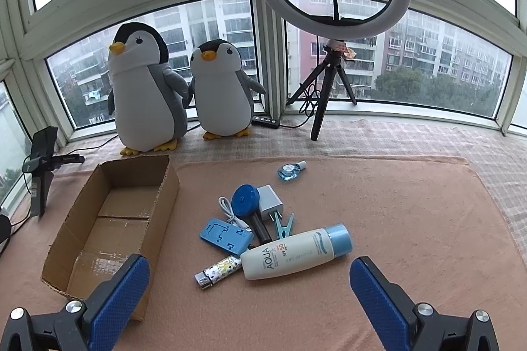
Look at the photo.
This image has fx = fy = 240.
If arms enter from the left and right edges of the photo and the nearer arm always does the grasp, should the right arm take the cardboard box at pixel 120,215? Answer: No.
If you were aiming the camera, would you swing it left or right to put the cardboard box at pixel 120,215 dead centre? Answer: Left.
